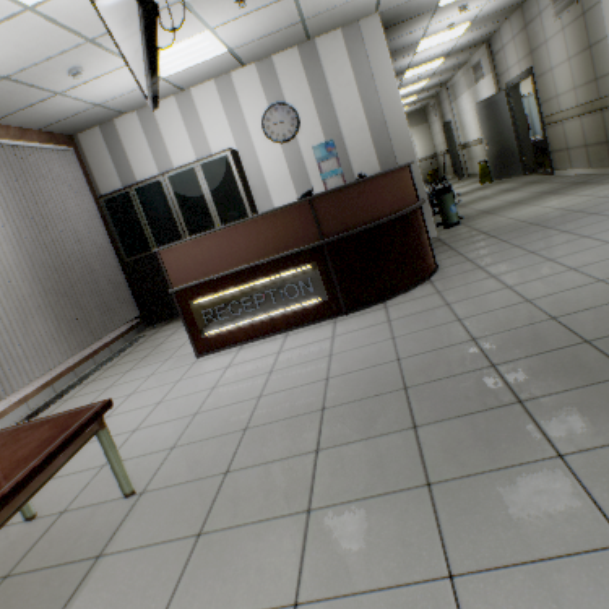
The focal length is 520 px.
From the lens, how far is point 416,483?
208 cm

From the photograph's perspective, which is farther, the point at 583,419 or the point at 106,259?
the point at 106,259

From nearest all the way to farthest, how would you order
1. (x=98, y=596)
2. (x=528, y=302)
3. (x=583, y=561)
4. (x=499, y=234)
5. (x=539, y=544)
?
(x=583, y=561) < (x=539, y=544) < (x=98, y=596) < (x=528, y=302) < (x=499, y=234)

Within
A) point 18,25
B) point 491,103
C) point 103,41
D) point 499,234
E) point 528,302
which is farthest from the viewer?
point 491,103

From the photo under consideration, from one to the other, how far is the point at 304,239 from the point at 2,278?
337cm

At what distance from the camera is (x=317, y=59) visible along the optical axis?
25.5ft

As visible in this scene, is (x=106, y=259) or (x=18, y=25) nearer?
(x=18, y=25)

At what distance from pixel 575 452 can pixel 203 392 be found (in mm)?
2893

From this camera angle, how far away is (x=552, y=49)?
31.2ft

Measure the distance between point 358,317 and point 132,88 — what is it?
182 inches

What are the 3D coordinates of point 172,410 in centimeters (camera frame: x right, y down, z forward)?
(-103, 83, 399)

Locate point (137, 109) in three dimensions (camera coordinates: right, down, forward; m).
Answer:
(-2.61, -3.01, 8.11)

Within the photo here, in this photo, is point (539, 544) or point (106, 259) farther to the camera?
point (106, 259)

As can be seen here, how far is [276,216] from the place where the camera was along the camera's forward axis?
16.3ft

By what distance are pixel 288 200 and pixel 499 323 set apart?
528 cm

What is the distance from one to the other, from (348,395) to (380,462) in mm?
874

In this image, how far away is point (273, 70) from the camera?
7.87 metres

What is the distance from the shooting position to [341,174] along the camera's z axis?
8097mm

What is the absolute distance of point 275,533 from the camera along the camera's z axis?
2046 mm

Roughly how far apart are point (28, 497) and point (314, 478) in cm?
121

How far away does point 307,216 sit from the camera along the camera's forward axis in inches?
194

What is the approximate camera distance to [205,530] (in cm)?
222

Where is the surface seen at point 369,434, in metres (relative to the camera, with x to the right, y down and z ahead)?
(0.33, 0.66, 2.61)
